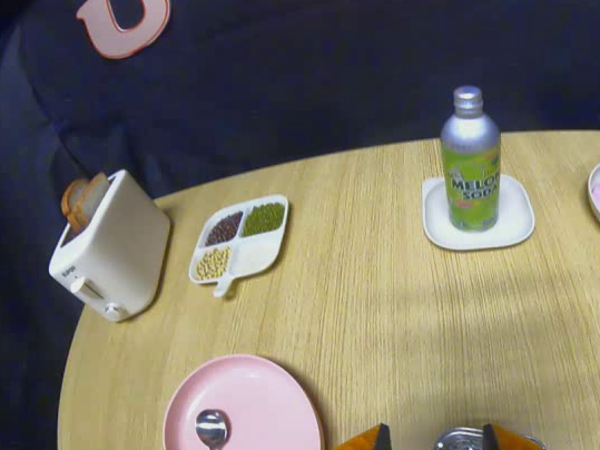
What is the distance between the camera and the soda bottle located at (470,162) (centimetres)? A rough figure will do.
Answer: 32 cm
How far is the spot at (573,430) from where the picture was taken (centimetres)? A rough figure will do.
Answer: 19 cm
How far off is the spot at (577,340) from whoever took this picture (centimetres)? A rough figure will do.
Answer: 25 cm
As seen in the photo, which lies farther from the camera: the spot at (441,302) or the spot at (515,323)?
Answer: The spot at (441,302)
How far off is the metal spoon located at (212,440) from whoever took this picture (centimetres)? A rough figure will do.
Answer: 32 cm
Of the pink plate located at (262,404) and the spot at (445,120), which lies nearer to the camera?
Answer: The pink plate located at (262,404)
At what distance from the camera does the spot at (493,93) appear (centimetres)? A rough figure will do.
Answer: 55 cm
